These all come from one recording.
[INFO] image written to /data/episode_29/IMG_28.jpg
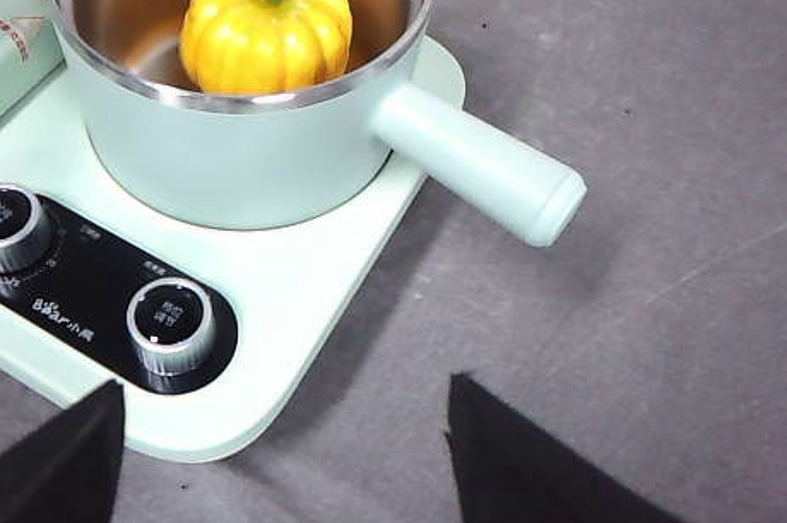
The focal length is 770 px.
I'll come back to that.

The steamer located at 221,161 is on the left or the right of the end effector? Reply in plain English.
It's left for the steamer located at 221,161.
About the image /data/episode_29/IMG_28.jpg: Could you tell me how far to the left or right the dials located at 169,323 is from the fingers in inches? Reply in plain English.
1.7 inches to the left or so.
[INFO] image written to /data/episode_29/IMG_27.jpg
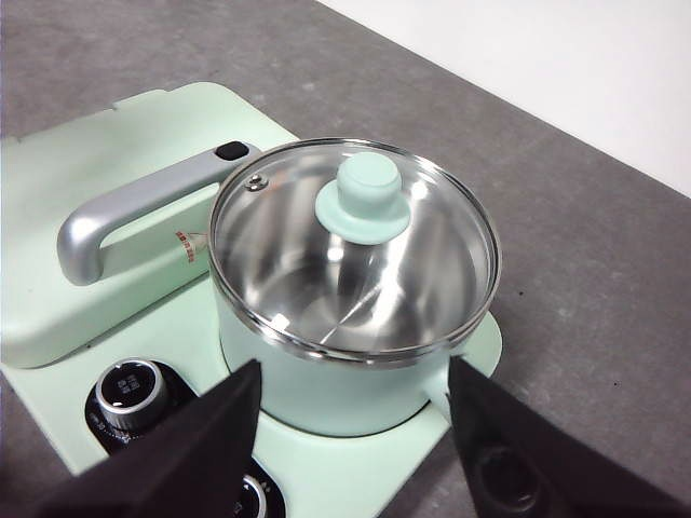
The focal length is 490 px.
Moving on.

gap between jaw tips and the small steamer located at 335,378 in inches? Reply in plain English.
4.1 inches, roughly.
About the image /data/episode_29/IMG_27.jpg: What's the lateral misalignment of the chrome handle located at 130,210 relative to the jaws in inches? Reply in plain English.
Roughly 5.0 inches to the left.
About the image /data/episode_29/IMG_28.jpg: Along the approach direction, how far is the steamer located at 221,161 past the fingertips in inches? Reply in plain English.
Around 7.2 inches to go.
